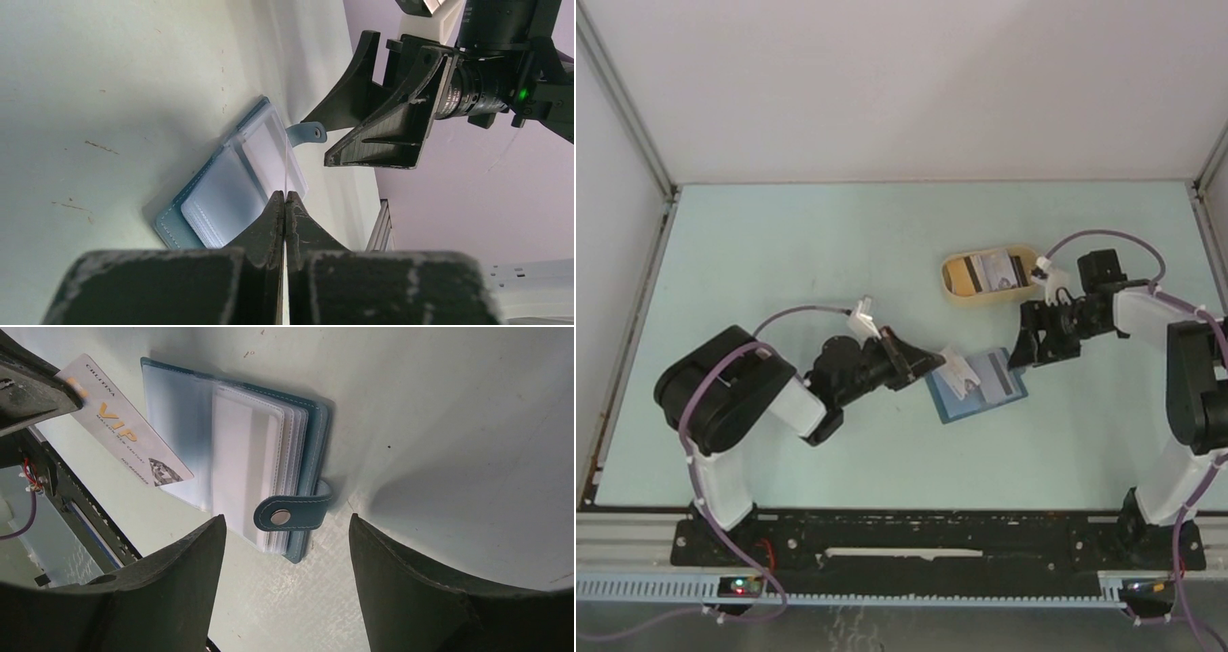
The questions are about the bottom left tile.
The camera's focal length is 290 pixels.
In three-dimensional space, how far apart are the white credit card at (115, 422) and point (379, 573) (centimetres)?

16.9 cm

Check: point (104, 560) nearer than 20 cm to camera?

no

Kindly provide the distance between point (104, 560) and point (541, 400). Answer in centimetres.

50.1 cm

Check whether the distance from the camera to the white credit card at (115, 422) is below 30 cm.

yes

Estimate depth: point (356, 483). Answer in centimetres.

15.2 cm

